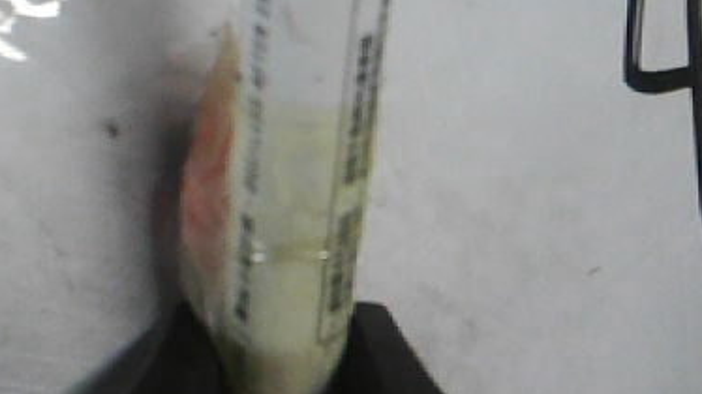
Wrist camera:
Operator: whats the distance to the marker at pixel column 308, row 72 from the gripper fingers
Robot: 5 centimeters.
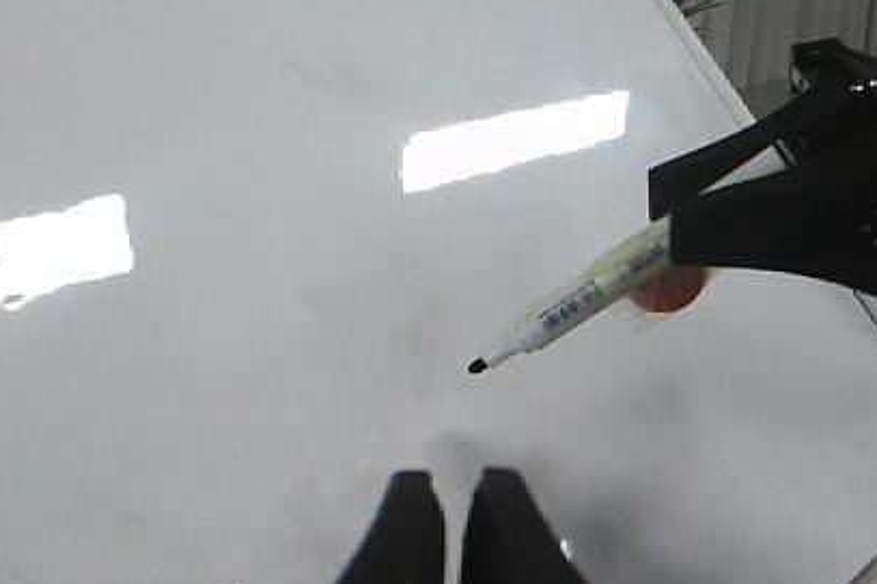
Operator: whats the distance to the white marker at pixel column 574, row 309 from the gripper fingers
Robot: 25 centimeters.
